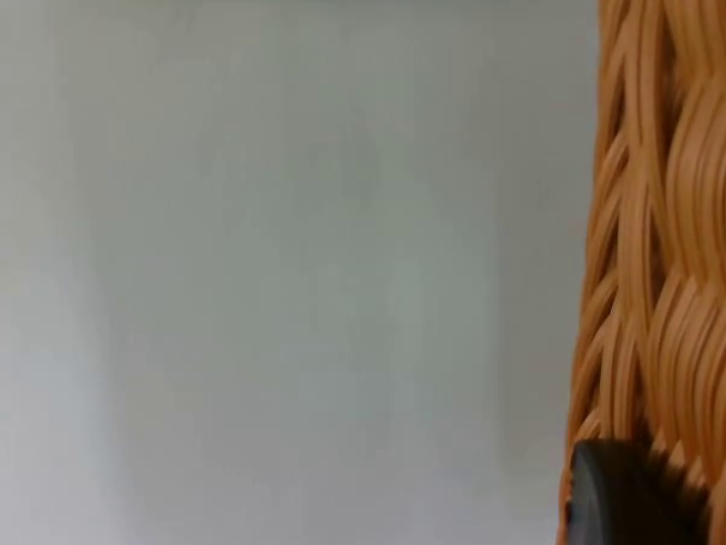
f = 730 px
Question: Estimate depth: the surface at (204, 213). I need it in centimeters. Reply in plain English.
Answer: Somewhere near 22.9 centimeters.

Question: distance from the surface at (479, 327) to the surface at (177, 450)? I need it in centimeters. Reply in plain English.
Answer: Close to 11.5 centimeters.

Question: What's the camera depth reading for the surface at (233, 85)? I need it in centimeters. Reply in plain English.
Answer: I'd estimate 22.6 centimeters.

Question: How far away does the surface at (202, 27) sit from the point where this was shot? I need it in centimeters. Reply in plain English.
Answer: Approximately 22.1 centimeters.

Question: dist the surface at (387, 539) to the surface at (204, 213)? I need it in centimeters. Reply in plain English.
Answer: That's roughly 13.7 centimeters.

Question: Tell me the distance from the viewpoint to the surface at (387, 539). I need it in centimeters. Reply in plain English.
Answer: Its depth is about 27.1 centimeters.

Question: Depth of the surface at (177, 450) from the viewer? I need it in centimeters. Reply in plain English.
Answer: Approximately 23.6 centimeters.

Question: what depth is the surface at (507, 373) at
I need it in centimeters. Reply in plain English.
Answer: 28.0 centimeters from the camera.

